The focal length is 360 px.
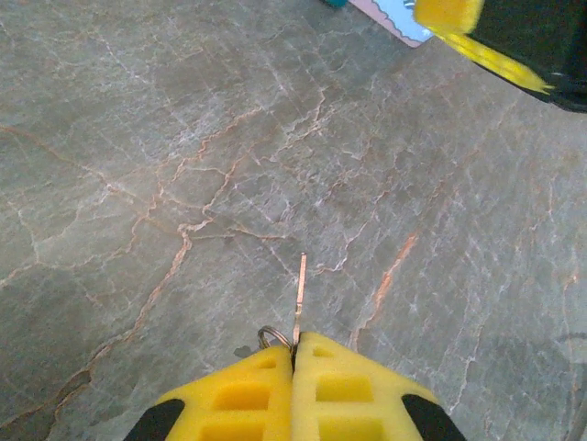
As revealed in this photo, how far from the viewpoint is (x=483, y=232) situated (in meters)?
0.254

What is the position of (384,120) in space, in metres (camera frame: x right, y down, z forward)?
(0.057, -0.060, 0.215)

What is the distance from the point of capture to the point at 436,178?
0.233m

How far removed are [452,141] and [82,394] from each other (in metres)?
0.254

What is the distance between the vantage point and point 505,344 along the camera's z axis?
243 mm

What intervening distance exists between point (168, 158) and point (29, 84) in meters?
0.048

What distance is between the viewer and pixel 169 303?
0.418 ft

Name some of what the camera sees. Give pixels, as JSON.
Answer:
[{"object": "key", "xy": [300, 289]}]

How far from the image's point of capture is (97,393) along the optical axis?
0.362 feet

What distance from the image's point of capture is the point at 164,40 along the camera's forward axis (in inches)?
5.70

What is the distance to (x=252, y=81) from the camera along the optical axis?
16.6 cm

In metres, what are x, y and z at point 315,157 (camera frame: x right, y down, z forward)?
(0.013, -0.031, 0.178)

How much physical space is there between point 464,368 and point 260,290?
146mm

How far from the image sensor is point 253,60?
168 millimetres

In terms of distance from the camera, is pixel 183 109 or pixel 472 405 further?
pixel 472 405

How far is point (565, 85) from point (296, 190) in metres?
0.108

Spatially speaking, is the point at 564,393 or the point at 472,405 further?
the point at 564,393

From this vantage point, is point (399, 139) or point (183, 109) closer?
point (183, 109)
